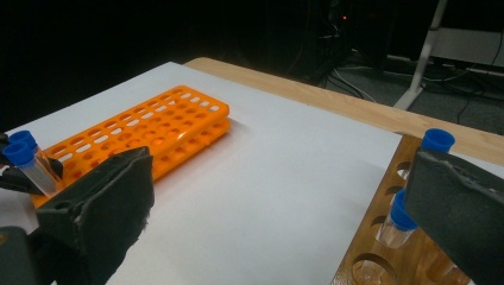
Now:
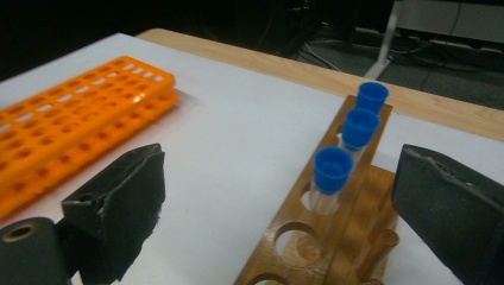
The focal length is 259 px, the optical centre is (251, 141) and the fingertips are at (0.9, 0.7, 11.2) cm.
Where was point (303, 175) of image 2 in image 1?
[371, 209]
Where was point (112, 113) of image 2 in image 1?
[175, 138]
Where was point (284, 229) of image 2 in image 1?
[358, 259]
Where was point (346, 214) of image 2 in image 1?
[417, 250]
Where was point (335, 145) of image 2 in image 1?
[398, 182]
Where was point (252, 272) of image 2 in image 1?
out of view
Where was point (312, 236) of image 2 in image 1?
[383, 268]
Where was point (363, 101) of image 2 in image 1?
[429, 146]
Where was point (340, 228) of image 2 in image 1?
[412, 263]
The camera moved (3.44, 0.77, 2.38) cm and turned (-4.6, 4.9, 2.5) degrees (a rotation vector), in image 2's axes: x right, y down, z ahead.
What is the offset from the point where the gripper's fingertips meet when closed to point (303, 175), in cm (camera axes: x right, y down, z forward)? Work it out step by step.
Same point in image 1: (371, 209)
Lens distortion: small
Corrected for the turn = (371, 209) rotated by (4.6, -4.9, -2.5) degrees = (346, 181)
Shift in x = 346 - 303 = 43 px
Pixels from centre = 346 - 251 = 95 px
Depth = (focal length * move right - pixels from centre * move ahead) / shift = (259 * 3.44 - 95 * 2.38) / 43 = (890.96 - 226.1) / 43 = 664.86 / 43 = 15.5 cm
Right of the camera = (x - centre x) * depth / focal length = (303 - 251) * 15.5 / 259 = 3.1 cm
Down from the camera = (y - centre y) * depth / focal length = (175 - 141) * 15.5 / 259 = 2.0 cm
Offset = (right, down, depth) - fingertips = (3.1, 2.0, 15.5) - (0.9, 0.7, 11.2) = (2.2, 1.3, 4.3) cm
Is that point where the fingertips would close? no
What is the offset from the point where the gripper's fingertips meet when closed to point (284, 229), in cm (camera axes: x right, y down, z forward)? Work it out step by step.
Same point in image 1: (358, 259)
Lens distortion: small
Corrected for the turn = (358, 259) rotated by (4.6, -4.9, -2.5) degrees = (334, 228)
Shift in x = 334 - 284 = 50 px
Pixels from centre = 334 - 251 = 83 px
Depth = (focal length * move right - pixels from centre * move ahead) / shift = (259 * 3.44 - 83 * 2.38) / 50 = (890.96 - 197.54) / 50 = 693.42 / 50 = 13.9 cm
Right of the camera = (x - centre x) * depth / focal length = (284 - 251) * 13.9 / 259 = 1.8 cm
Down from the camera = (y - centre y) * depth / focal length = (229 - 141) * 13.9 / 259 = 4.7 cm
Offset = (right, down, depth) - fingertips = (1.8, 4.7, 13.9) - (0.9, 0.7, 11.2) = (0.9, 4.0, 2.7) cm
Is that point where the fingertips would close? no
